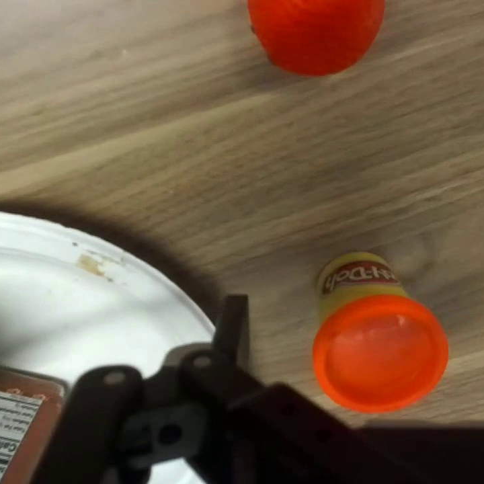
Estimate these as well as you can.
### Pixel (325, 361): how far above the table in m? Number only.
0.052

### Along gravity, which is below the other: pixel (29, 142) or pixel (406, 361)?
pixel (29, 142)

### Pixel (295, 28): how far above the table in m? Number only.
0.037

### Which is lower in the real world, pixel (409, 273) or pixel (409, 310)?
pixel (409, 273)

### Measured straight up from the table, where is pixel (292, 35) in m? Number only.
0.036

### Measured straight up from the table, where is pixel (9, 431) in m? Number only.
0.037

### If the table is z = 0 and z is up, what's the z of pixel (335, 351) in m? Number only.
0.051

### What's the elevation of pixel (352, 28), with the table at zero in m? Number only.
0.037

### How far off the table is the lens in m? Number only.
0.198

